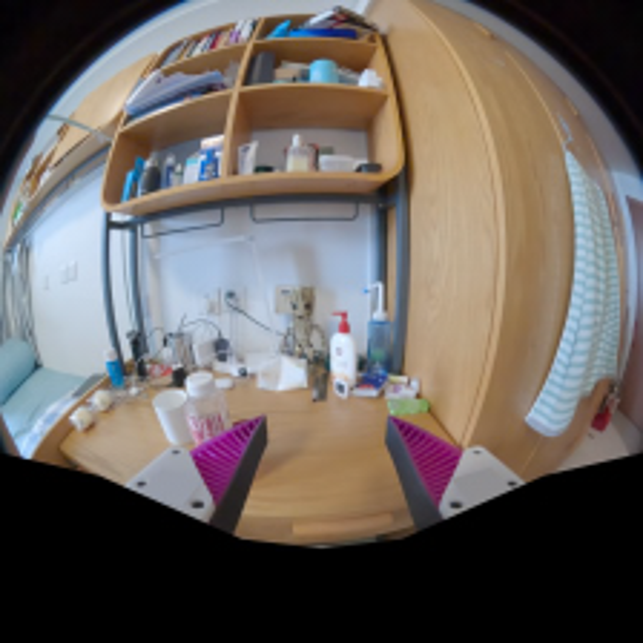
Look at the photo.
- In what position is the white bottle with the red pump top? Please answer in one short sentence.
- The bottle is standing upright.
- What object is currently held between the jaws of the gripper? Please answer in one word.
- Nothing
- How far into the scene is the spot at pixel <354, 110>, counting from the camera in centimetres?
- 53.6 centimetres
- Is the wooden desk at <322, 466> set back farther from the camera than the red cap at <343, 325>?
- nope
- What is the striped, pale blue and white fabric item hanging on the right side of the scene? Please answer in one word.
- Towel
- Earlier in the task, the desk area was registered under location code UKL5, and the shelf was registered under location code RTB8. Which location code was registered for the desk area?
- Location code UKL5
